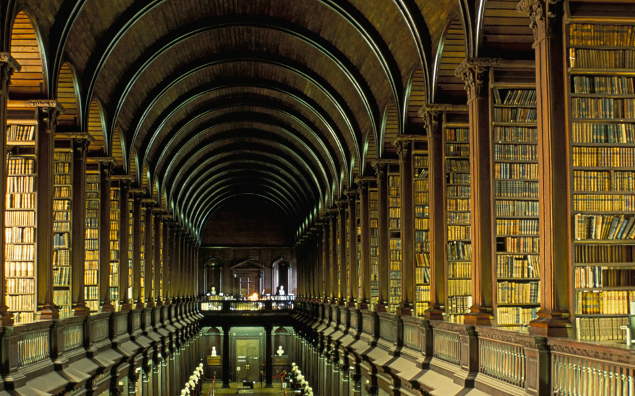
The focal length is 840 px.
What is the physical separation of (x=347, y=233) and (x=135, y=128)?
255 inches

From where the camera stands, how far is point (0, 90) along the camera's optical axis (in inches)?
352

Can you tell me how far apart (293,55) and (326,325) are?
8.80 meters

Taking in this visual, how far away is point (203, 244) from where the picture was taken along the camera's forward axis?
47680mm

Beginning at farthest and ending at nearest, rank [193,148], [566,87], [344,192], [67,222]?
[193,148] > [344,192] > [67,222] > [566,87]

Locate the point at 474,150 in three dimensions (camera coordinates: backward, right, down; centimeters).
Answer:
(-941, 171, -52)

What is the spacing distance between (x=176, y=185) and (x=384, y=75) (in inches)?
700

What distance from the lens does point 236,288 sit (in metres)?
47.5

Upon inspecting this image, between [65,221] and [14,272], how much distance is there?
200cm

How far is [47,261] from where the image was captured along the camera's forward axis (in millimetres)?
10742

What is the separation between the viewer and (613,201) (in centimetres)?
774

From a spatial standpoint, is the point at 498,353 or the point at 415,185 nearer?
the point at 498,353

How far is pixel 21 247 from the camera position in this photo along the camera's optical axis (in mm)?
11171

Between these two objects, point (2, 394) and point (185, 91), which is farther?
point (185, 91)

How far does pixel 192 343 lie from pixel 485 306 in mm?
27566

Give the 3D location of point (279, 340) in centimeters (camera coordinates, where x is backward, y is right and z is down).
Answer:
(-4359, -201, 740)

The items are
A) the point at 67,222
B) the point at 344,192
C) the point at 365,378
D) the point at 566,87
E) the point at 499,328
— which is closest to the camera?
the point at 566,87

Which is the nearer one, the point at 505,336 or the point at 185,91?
the point at 505,336

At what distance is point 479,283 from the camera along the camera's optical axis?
9.35 meters

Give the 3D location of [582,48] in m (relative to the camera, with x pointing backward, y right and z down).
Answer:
(-7.61, 2.31, -1.31)

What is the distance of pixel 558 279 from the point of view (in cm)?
719

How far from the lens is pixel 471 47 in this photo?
951 cm

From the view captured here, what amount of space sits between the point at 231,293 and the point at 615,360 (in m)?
42.3
